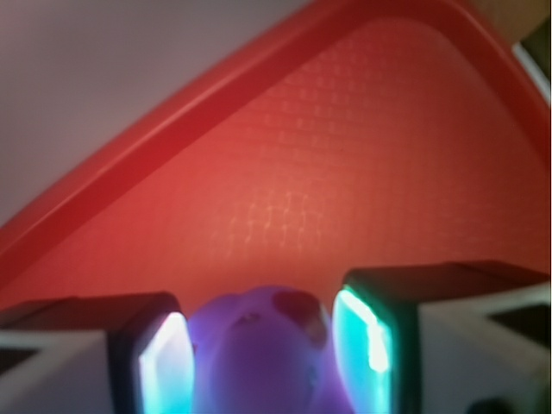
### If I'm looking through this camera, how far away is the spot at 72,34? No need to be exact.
15 cm

